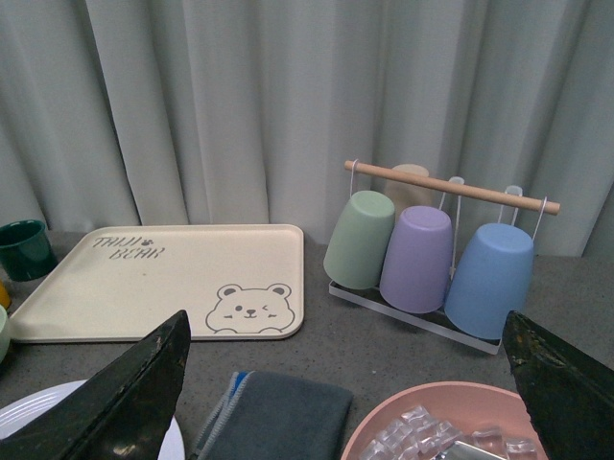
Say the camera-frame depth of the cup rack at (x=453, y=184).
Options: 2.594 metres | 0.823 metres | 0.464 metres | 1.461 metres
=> 0.464 metres
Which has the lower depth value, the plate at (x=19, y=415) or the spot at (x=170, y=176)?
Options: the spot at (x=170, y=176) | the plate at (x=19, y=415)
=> the plate at (x=19, y=415)
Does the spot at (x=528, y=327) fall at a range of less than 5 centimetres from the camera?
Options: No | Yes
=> No
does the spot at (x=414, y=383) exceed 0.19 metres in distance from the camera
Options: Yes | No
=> Yes
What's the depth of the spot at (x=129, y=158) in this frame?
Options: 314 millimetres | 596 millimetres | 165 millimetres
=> 596 millimetres
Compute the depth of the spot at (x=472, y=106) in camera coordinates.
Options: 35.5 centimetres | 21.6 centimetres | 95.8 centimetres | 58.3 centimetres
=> 58.3 centimetres
